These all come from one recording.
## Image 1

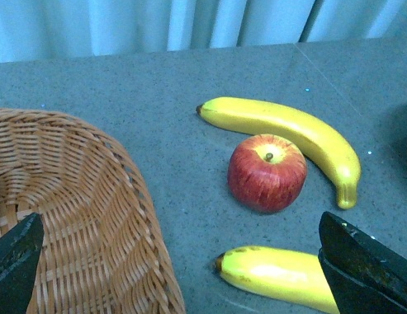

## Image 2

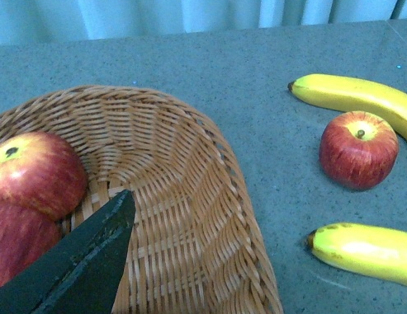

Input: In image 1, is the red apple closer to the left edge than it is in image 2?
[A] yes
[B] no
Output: A
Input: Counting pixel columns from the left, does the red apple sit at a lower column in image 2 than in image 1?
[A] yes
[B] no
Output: B
